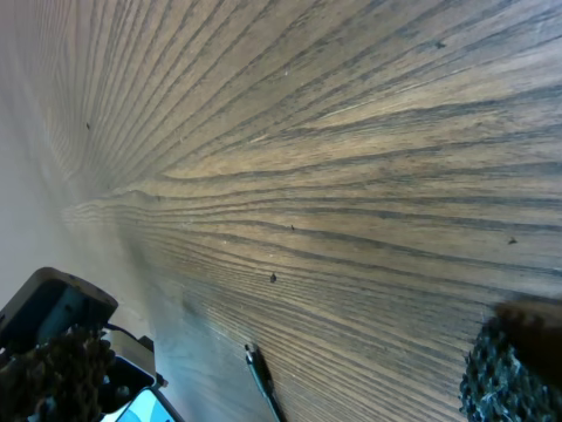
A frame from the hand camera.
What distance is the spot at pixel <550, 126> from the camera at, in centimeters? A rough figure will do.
7
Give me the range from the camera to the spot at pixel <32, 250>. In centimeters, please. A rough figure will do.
80
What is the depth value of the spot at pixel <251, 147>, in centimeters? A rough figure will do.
15
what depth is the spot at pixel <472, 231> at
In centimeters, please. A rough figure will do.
9
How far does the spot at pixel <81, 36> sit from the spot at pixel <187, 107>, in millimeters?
139
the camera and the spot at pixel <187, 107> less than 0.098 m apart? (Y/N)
N
